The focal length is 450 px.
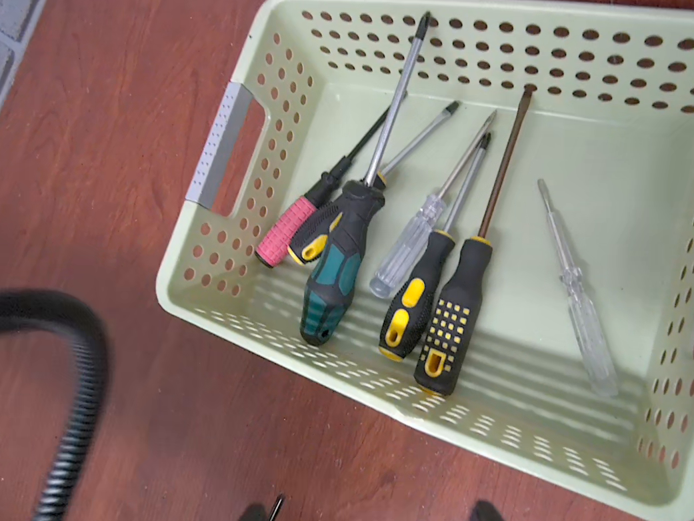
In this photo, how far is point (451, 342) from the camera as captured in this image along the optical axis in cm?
26.3

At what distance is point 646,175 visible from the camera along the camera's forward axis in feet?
0.870

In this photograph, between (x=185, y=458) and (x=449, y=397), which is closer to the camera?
(x=449, y=397)

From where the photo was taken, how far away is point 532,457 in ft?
0.628

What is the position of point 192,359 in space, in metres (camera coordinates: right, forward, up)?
(-0.122, 0.365, -0.074)

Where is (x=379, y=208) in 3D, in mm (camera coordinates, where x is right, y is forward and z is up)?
(22, 297, 32)

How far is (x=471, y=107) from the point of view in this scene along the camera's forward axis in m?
0.321

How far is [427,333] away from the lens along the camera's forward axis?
0.291m

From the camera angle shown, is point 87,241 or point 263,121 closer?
point 263,121

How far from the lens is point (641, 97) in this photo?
252 mm

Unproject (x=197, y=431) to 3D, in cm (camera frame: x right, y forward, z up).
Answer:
(-11.3, 34.7, -12.2)

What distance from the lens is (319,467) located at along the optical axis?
0.996 ft

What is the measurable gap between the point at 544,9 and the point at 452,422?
7.99 inches

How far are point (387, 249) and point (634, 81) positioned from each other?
17.6cm

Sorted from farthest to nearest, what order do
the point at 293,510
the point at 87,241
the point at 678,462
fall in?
the point at 87,241
the point at 293,510
the point at 678,462

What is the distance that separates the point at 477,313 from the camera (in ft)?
0.887

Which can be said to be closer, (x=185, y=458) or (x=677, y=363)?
(x=677, y=363)

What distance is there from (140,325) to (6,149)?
0.935 ft

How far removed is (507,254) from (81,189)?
40.9 cm

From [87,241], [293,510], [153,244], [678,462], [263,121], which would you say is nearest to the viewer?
[678,462]

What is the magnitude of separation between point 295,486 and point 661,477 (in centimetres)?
21.9

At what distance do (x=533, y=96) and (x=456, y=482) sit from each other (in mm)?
236

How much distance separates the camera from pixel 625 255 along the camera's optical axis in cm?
26.0
